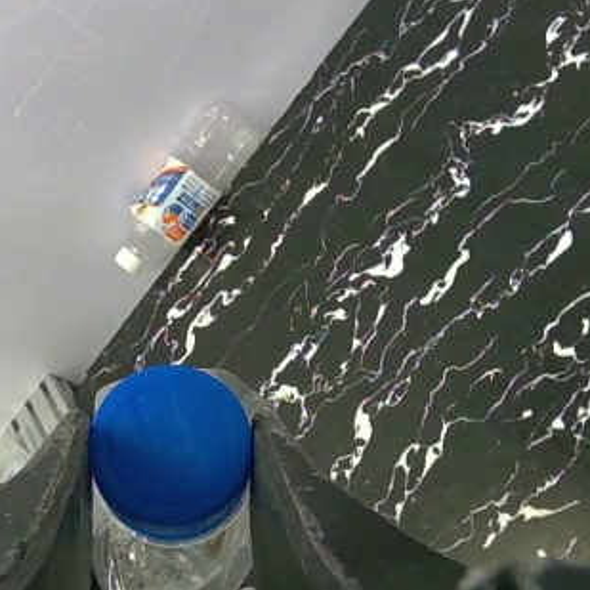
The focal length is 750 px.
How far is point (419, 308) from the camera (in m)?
0.577
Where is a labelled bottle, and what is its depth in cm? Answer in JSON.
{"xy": [220, 144], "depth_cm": 77.3}
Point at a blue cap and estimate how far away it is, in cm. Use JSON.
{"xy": [172, 430], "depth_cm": 13.3}
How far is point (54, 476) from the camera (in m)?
0.108
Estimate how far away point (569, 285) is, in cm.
50.3
